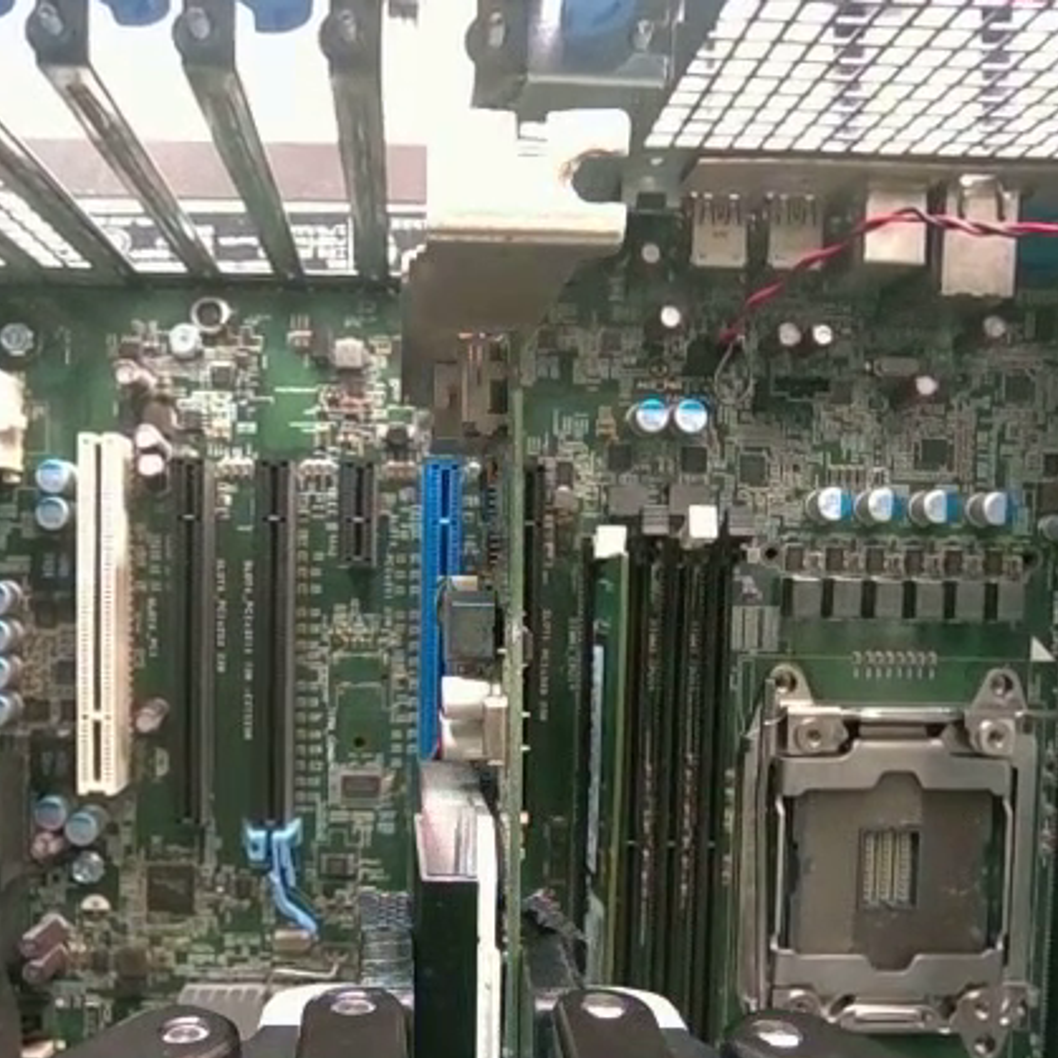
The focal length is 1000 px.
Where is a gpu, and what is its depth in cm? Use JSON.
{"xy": [453, 945], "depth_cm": 11.9}
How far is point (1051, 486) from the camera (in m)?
0.25
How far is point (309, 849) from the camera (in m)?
0.25
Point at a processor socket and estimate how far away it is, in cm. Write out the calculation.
Pixel: (882, 874)
Edge pixels: (745, 860), (1030, 866)
Size in the image = √((1030 − 745)² + (866 − 860)²) = 285 px
True size ≈ 7.5 cm
Depth = focal length × true size ÷ size in the image = 1000 × 7.5 ÷ 285 = 26.3 cm
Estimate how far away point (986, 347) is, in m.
0.25
